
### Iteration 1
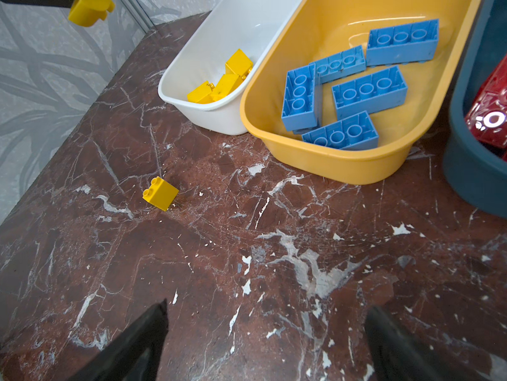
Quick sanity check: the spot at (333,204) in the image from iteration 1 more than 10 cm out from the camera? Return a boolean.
True

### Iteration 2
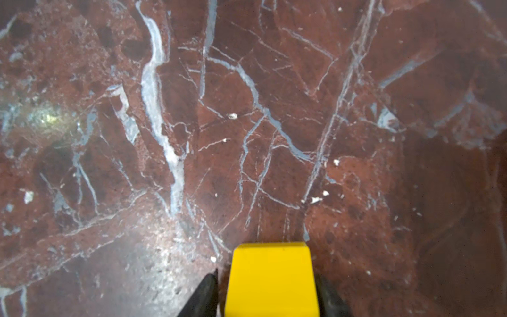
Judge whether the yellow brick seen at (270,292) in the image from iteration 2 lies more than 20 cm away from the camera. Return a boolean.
False
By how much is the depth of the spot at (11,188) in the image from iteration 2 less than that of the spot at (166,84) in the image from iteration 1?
18.8 cm
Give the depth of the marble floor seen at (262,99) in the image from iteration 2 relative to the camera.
11.8 cm
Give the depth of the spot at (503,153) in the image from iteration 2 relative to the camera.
9.8 cm
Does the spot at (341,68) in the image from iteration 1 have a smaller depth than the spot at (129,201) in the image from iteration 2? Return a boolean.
False
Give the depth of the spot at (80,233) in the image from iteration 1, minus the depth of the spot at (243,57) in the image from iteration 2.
22.7 cm
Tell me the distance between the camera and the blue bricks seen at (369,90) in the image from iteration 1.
21.4 cm
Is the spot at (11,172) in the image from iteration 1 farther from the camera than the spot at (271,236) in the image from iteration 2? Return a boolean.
True
